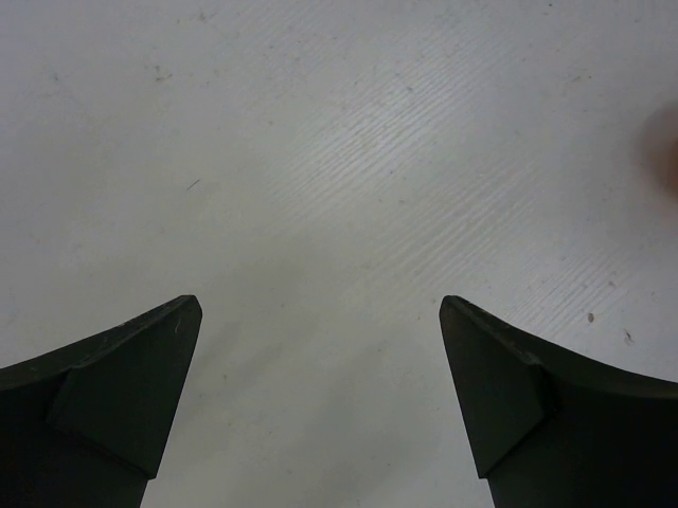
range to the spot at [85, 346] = 9.6 cm
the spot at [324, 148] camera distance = 24.3 cm
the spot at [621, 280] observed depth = 25.2 cm
